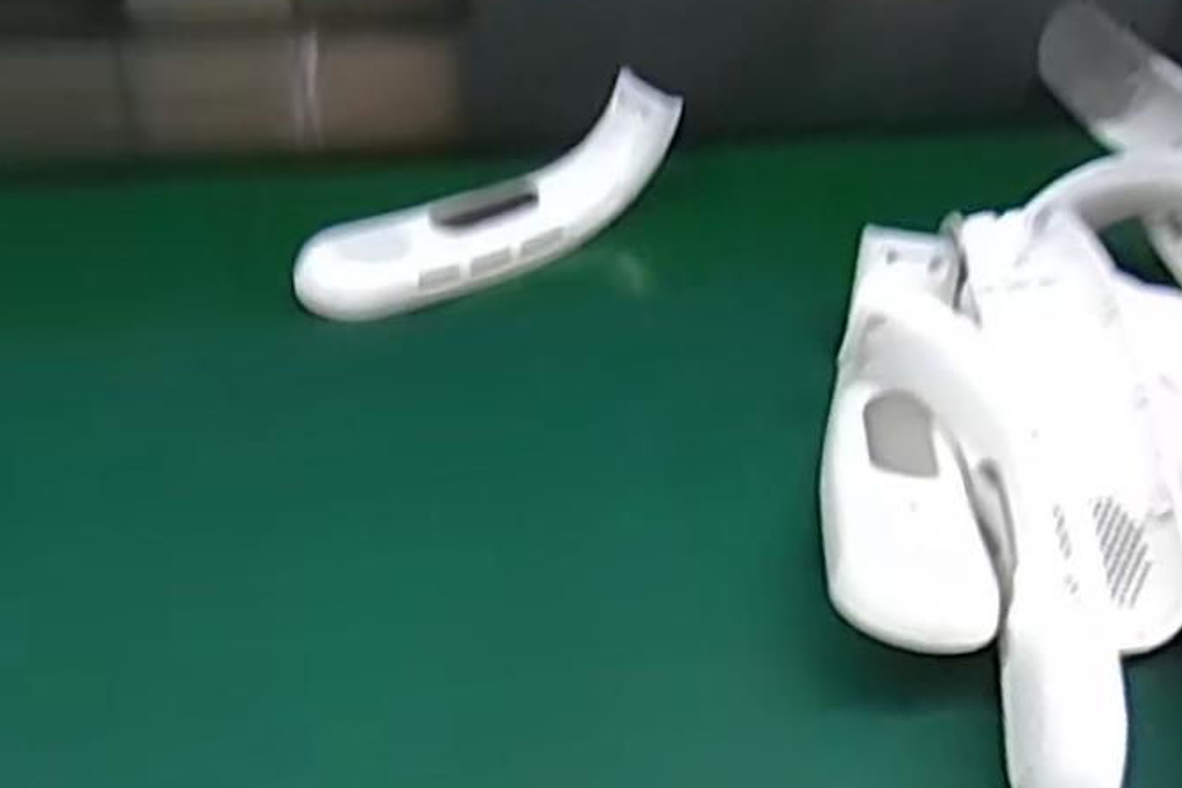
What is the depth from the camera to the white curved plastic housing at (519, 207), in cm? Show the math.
Edge pixels: (301, 307), (683, 101)
Actual size across the line of sight ≈ 20.7 cm
Apparent size = √((683 - 301)² + (307 - 101)²) = 434 px
Focal length ≈ 1200 px
Distance from the camera = focal length · actual size / apparent size = 1200 · 20.7 / 434 = 57.2 cm
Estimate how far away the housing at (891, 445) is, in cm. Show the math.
Edge pixels: (869, 227), (932, 655)
Actual size across the line of sight ≈ 16.2 cm
Apparent size = √((932 - 869)² + (655 - 227)²) = 433 px
Distance from the camera = focal length · actual size / apparent size = 1200 · 16.2 / 433 = 44.9 cm
